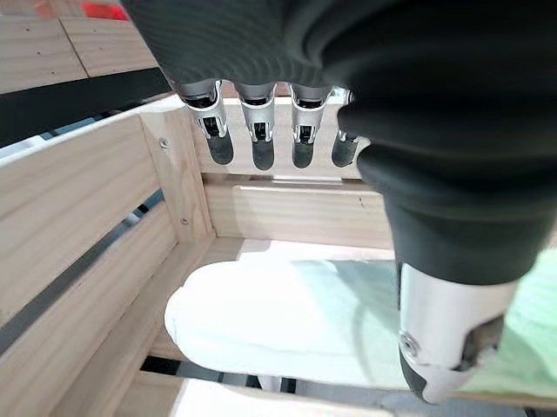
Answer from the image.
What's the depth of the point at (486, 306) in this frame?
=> 6.7 cm.
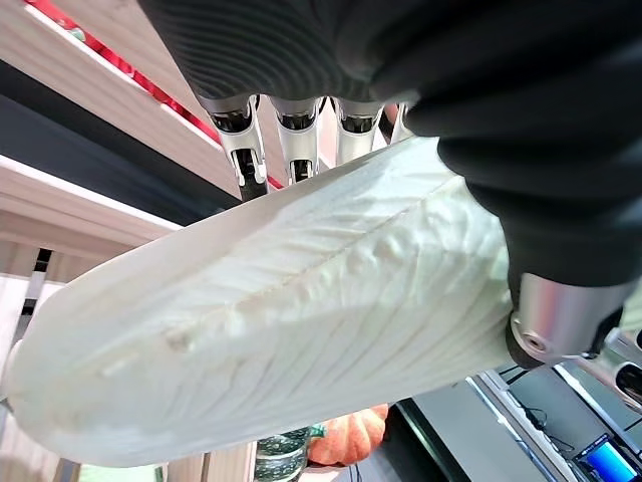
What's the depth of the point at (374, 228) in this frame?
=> 9.9 cm.
